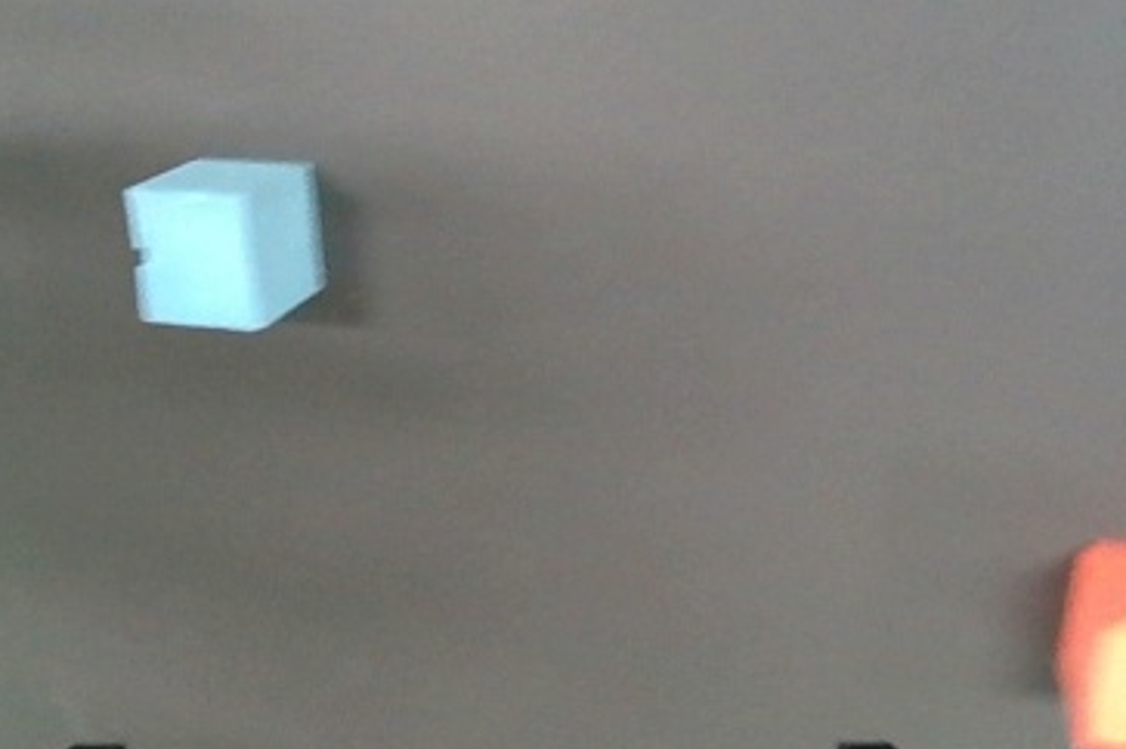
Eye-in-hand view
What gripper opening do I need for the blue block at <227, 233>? 82 mm.
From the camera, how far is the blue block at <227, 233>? 510 mm.
